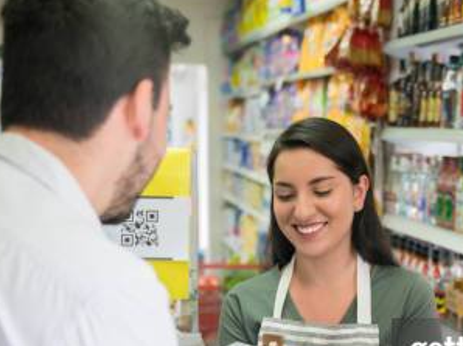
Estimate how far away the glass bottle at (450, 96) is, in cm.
378.1
